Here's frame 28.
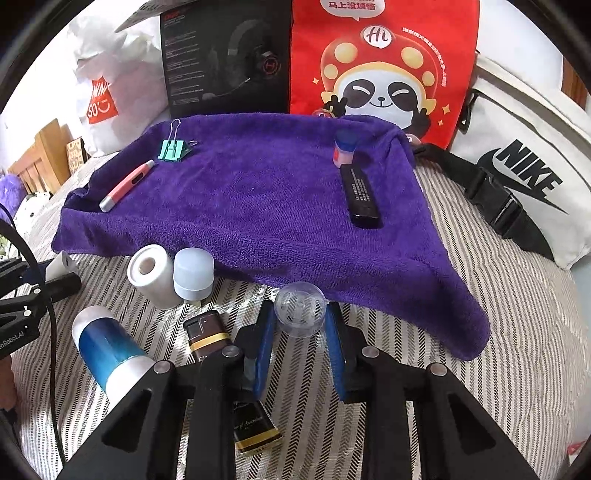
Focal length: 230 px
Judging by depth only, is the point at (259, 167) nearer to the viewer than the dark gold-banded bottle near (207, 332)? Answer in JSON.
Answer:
{"answer": false}
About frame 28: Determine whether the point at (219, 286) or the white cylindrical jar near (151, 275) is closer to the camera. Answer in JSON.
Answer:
{"answer": "white cylindrical jar near (151, 275)"}
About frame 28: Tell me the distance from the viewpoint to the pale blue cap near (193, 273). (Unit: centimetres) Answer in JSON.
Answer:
{"answer_cm": 10.8}
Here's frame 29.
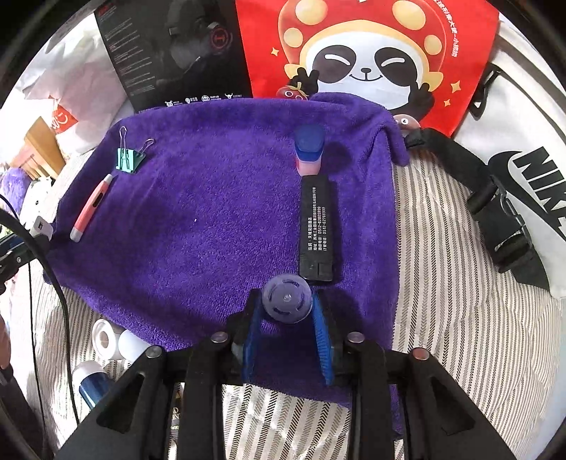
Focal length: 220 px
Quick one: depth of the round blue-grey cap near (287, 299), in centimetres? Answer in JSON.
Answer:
{"answer_cm": 11.1}
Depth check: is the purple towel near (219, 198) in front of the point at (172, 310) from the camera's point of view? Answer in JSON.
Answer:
{"answer": false}
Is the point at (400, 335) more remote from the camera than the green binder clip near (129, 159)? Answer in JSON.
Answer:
{"answer": false}
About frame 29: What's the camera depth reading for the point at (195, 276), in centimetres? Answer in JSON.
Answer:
{"answer_cm": 13.7}
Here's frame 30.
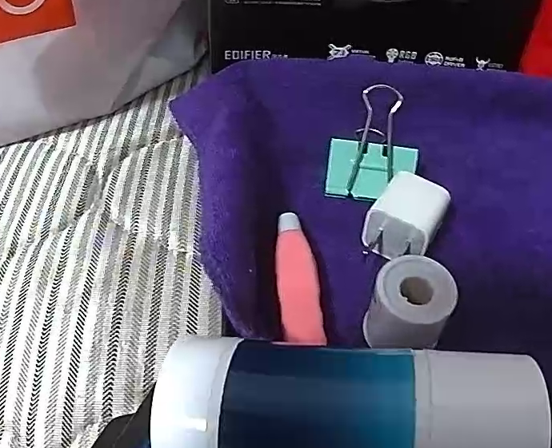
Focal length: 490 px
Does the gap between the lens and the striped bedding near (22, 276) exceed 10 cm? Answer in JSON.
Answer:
{"answer": true}
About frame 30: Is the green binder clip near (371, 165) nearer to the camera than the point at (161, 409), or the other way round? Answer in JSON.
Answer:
{"answer": "point at (161, 409)"}
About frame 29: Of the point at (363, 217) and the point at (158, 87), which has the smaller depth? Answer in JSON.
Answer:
{"answer": "point at (363, 217)"}
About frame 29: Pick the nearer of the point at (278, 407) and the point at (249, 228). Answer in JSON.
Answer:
{"answer": "point at (278, 407)"}
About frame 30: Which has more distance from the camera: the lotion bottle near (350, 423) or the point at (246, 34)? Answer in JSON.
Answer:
{"answer": "point at (246, 34)"}
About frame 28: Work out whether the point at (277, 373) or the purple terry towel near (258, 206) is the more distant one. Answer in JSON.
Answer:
{"answer": "purple terry towel near (258, 206)"}
